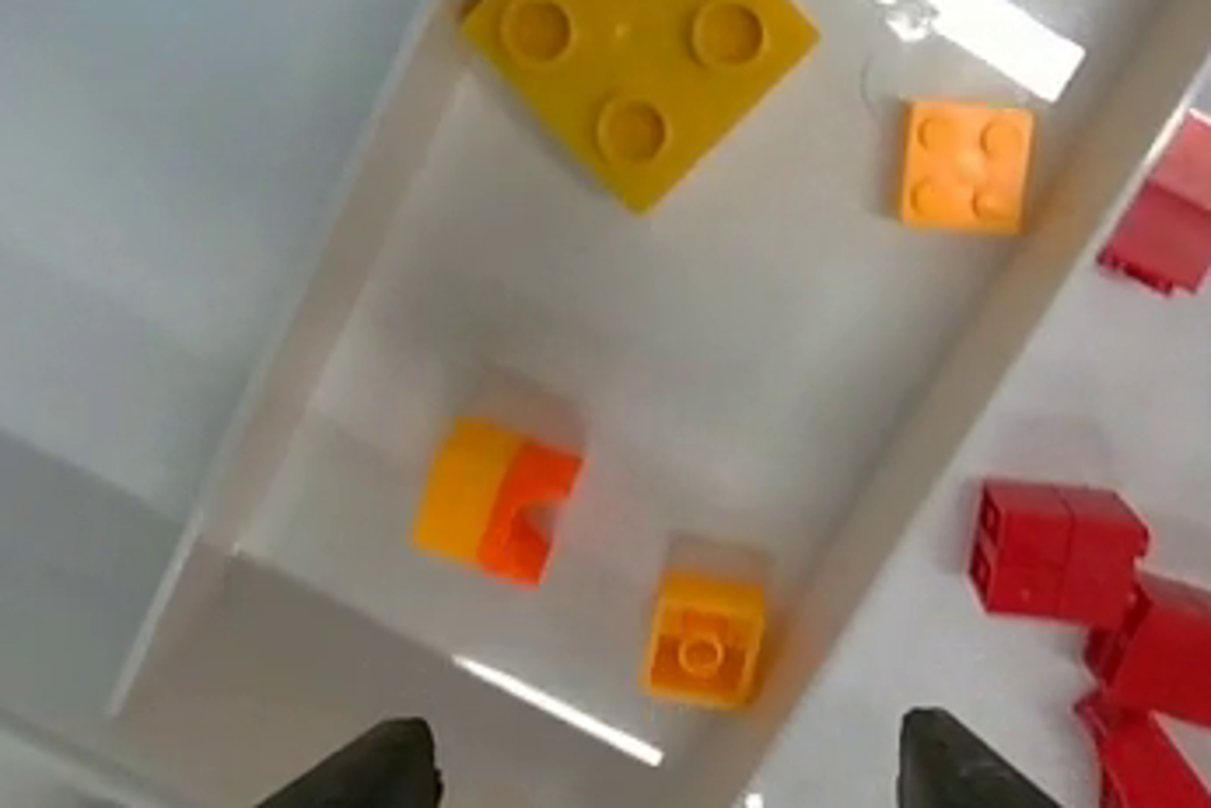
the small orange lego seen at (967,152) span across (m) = 0.016
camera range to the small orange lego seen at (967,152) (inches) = 7.0
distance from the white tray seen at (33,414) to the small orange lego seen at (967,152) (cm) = 13.8
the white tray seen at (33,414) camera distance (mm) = 202
